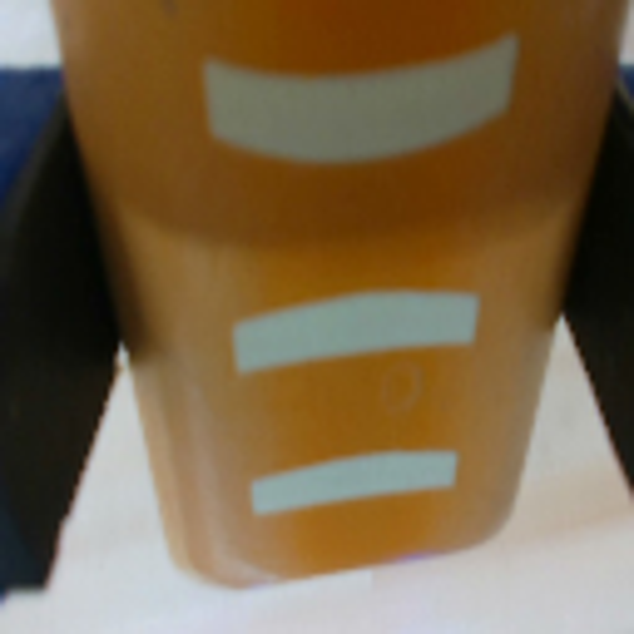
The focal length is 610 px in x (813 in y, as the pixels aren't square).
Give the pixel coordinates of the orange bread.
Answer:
(349, 299)

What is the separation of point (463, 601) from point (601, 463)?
0.072 meters

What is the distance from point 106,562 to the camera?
0.211m

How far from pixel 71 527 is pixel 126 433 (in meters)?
0.037

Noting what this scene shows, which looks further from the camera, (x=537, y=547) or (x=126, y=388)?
(x=537, y=547)

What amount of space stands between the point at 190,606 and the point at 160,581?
1.7 centimetres

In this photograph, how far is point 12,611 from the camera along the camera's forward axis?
0.216 metres

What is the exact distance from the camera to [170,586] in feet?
0.732

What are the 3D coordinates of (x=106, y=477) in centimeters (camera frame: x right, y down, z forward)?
(-6.6, 3.8, 19.2)

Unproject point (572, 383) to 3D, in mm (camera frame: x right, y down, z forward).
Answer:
(83, 17, 202)

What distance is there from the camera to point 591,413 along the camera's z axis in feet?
0.692

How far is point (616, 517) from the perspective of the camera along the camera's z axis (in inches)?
9.58

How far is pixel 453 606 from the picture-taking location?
0.257 meters

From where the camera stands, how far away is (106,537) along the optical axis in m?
0.205

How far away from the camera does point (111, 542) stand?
207 mm

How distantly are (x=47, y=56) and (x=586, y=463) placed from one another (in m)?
0.198
